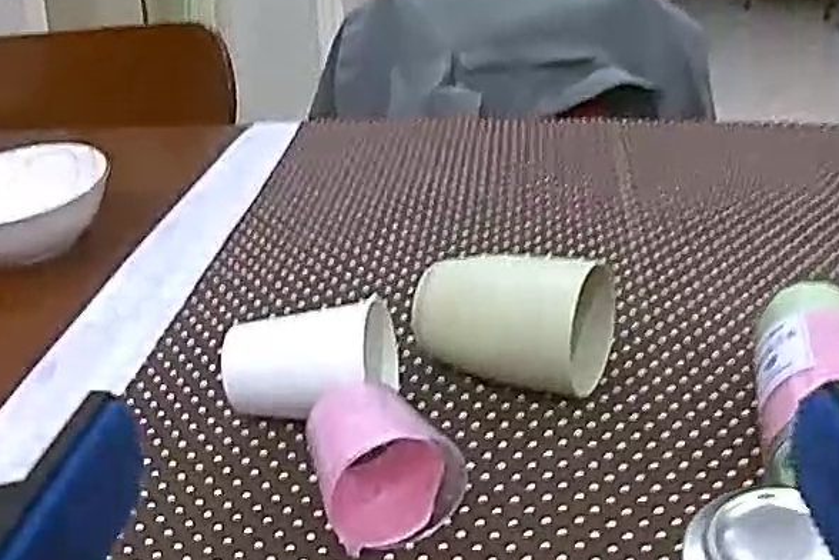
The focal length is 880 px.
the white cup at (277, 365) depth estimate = 0.463 metres
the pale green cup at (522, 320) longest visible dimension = 0.125 metres
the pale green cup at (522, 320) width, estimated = 0.073 metres
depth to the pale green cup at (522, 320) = 0.479 metres
